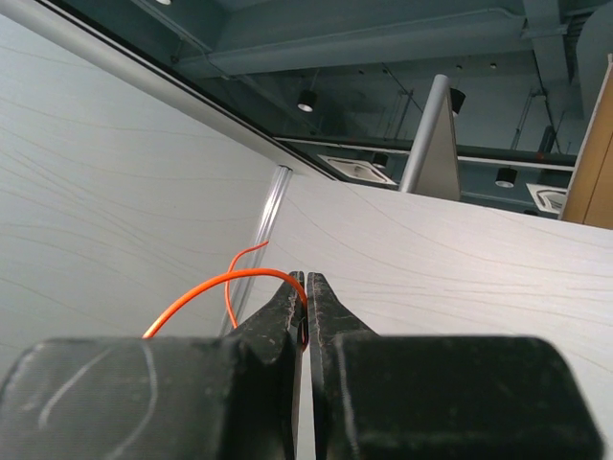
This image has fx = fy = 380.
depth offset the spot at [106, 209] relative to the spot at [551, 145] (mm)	-2520
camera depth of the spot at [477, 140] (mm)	3656
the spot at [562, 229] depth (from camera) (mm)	554
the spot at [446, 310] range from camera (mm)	642
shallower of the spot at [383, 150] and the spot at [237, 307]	spot at [237, 307]
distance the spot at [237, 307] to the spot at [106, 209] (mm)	401
